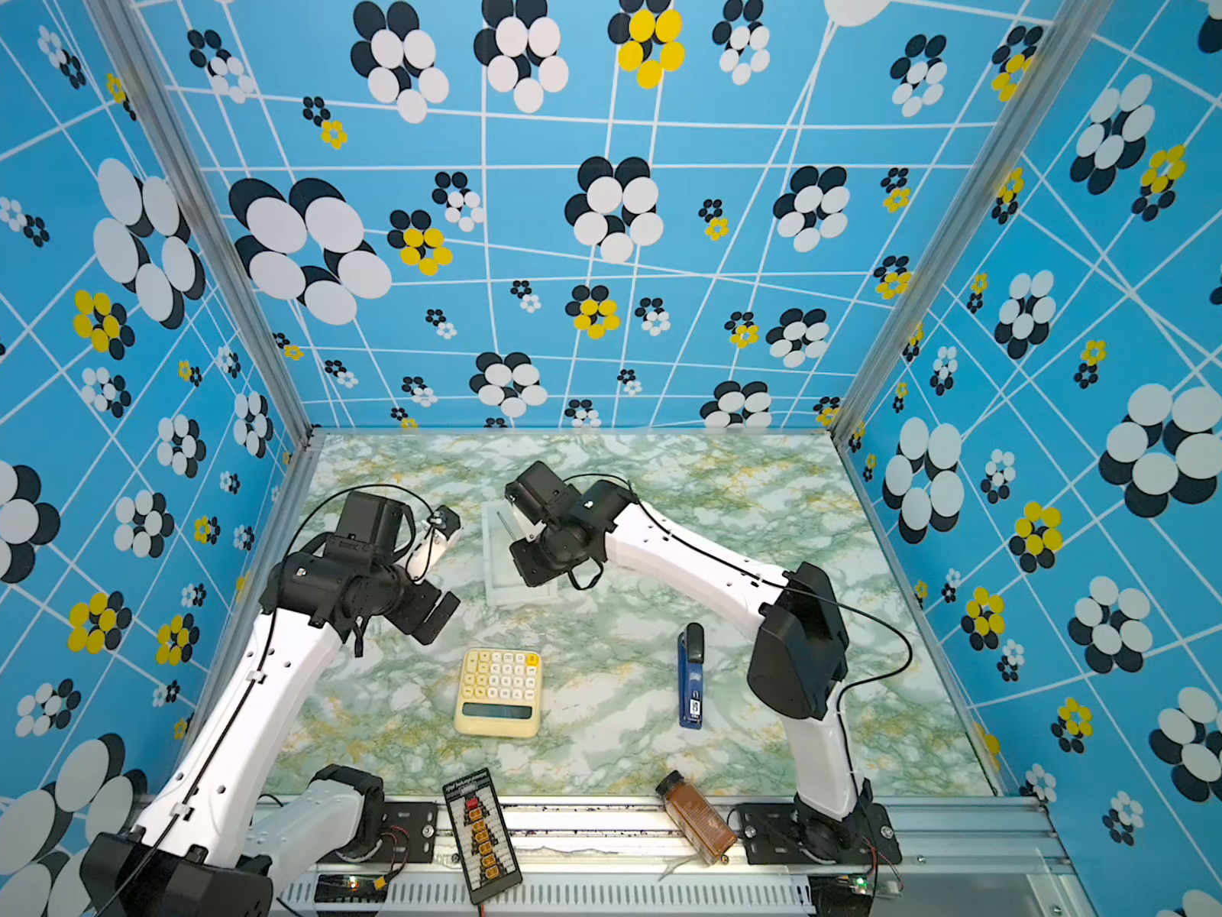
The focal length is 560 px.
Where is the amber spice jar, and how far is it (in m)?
(709, 836), 0.711 m
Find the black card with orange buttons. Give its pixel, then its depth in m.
(474, 811), 0.749 m
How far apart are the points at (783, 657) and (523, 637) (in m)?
0.506
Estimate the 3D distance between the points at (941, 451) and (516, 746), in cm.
85.9
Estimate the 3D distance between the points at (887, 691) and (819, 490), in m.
0.396
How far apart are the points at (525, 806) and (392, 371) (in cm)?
82.2
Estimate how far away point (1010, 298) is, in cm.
81.8
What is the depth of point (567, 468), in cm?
117.0
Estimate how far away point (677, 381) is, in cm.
116.9
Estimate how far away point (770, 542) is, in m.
1.044
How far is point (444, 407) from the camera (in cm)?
123.3
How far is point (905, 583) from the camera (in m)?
1.042
